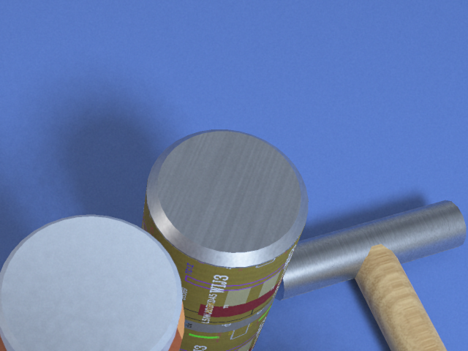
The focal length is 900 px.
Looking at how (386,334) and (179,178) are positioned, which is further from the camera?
(386,334)

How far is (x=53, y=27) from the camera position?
1.819 feet

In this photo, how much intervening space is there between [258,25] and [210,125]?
9.0cm

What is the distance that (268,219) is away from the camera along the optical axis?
0.354 m

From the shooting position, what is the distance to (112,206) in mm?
489

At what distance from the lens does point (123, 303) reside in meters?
0.290

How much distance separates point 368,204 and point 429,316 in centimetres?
7.4

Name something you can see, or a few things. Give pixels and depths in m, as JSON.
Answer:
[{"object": "can", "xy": [226, 231], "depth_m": 0.347}]

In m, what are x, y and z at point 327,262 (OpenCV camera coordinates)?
(0.048, 0.045, 0.460)

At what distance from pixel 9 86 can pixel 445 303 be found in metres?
0.277

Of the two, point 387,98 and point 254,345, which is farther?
point 387,98

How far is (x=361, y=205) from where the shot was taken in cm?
51.4

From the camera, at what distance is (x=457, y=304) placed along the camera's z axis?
1.597 feet

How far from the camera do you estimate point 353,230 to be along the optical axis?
0.474 m

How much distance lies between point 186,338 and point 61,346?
0.127m

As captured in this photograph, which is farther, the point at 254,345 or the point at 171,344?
the point at 254,345

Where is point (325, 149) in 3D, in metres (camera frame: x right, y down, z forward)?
(0.054, -0.015, 0.533)

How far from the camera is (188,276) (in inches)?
14.01
